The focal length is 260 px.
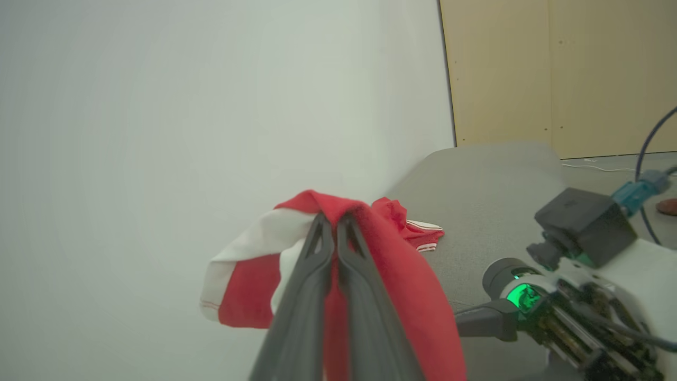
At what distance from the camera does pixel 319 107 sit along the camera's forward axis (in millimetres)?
767

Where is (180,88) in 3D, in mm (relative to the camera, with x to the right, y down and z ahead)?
(-295, -178, 469)

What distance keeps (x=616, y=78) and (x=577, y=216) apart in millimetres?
2028

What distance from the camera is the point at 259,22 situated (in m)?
0.600

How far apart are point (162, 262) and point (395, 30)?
1.262 metres

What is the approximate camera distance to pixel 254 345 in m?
0.582

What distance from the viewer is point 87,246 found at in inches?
14.33

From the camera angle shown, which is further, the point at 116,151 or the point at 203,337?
the point at 203,337

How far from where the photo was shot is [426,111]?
1468mm

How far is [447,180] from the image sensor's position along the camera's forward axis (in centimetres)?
90.4

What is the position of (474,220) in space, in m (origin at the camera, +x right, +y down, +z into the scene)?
(0.326, 0.087, 0.621)

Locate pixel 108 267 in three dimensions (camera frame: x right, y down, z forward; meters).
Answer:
(-0.358, 0.129, 0.384)

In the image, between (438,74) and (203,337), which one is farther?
(438,74)

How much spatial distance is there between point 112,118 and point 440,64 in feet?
5.901

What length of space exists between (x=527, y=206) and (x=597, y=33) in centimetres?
153.0

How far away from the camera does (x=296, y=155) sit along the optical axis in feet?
2.291

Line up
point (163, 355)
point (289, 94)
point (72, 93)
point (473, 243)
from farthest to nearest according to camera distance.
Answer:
point (289, 94) → point (473, 243) → point (163, 355) → point (72, 93)

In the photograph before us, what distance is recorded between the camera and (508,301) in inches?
7.42

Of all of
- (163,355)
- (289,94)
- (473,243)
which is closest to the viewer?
(163,355)

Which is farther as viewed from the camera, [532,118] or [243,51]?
[532,118]

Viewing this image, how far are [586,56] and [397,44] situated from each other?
1.185 meters

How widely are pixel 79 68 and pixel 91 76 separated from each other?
17mm

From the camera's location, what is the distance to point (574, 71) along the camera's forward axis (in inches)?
57.95
